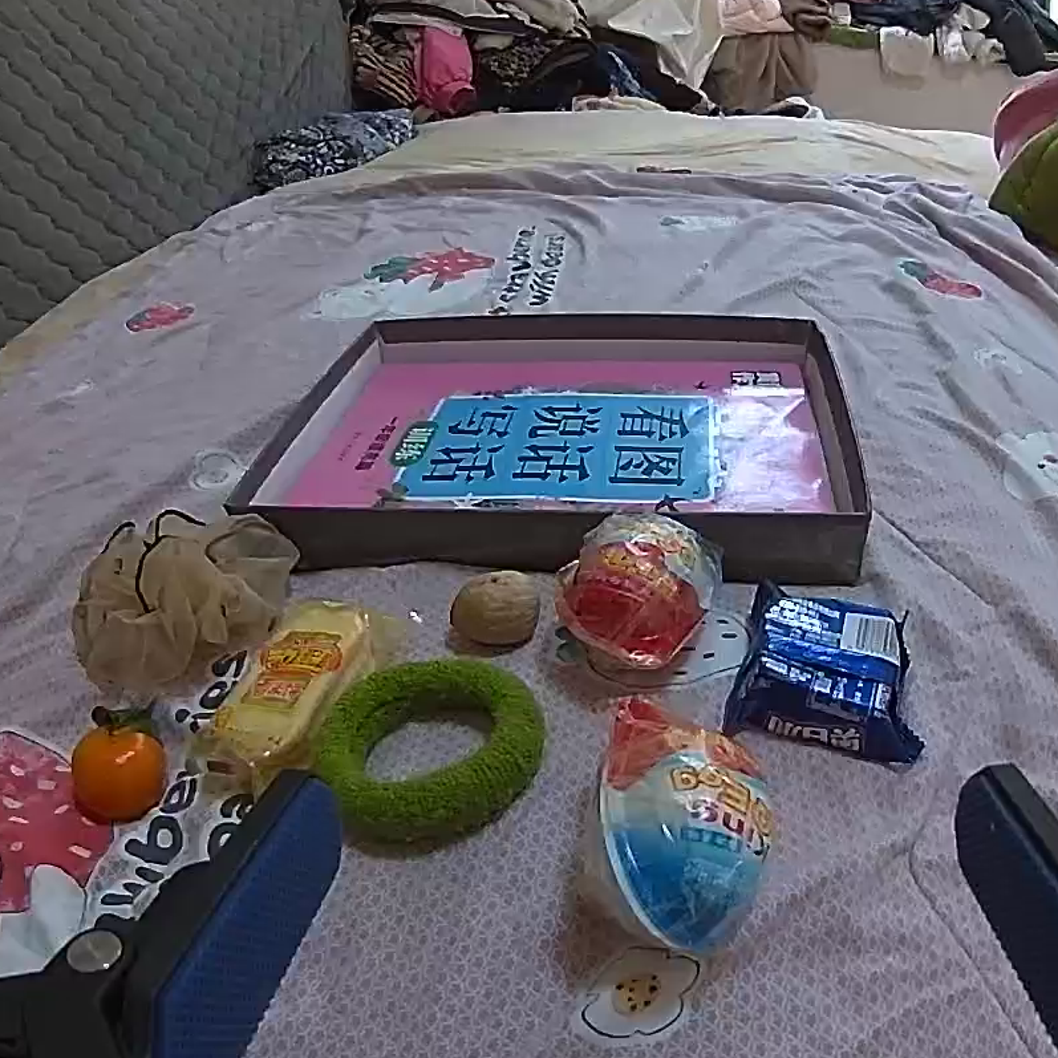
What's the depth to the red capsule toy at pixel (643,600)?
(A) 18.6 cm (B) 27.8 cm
(B) 27.8 cm
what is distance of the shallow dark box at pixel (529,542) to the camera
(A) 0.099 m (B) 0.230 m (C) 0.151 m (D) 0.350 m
(D) 0.350 m
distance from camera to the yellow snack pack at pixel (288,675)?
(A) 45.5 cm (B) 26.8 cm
(B) 26.8 cm
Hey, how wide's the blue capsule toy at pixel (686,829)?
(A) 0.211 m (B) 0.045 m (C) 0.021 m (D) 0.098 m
(B) 0.045 m
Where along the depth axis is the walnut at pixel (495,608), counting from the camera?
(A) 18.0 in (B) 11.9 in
(B) 11.9 in
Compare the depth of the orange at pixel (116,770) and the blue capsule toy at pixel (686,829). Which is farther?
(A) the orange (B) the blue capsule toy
(A) the orange
